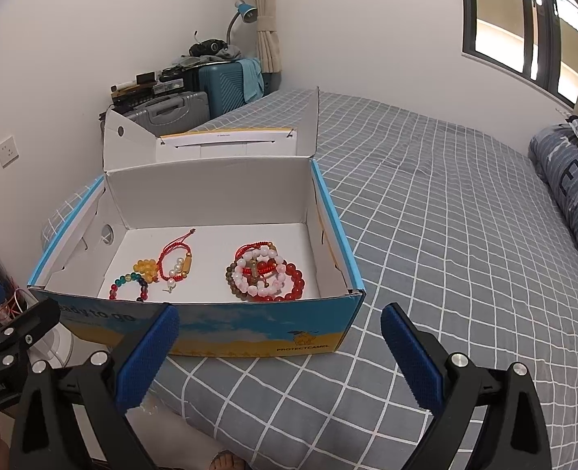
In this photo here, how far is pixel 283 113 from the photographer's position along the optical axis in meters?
0.994

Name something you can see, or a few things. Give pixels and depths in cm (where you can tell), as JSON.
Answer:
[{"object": "bracelets", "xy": [266, 273]}, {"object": "box", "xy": [236, 326], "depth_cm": 19.5}]

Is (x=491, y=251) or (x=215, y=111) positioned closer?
(x=491, y=251)

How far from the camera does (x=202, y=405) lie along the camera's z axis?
20.6 cm

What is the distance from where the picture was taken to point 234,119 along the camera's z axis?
935 mm

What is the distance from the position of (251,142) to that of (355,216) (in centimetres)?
29.9

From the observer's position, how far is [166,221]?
39.5 centimetres

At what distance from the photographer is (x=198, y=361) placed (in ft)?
0.783

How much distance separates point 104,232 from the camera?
1.052 ft

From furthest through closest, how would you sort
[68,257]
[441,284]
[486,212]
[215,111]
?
[215,111], [486,212], [441,284], [68,257]

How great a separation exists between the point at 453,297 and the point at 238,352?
30.1cm

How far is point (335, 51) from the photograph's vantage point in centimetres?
103.0

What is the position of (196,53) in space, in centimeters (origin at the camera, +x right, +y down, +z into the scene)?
(-44.7, -89.2, 92.7)

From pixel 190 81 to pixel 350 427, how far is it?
4.196 feet

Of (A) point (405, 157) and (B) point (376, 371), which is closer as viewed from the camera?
(B) point (376, 371)

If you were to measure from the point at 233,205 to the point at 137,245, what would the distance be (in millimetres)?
180

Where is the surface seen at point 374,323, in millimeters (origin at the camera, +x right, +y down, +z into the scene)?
(104, 107, 280)

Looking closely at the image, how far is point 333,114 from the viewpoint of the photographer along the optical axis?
3.233 ft
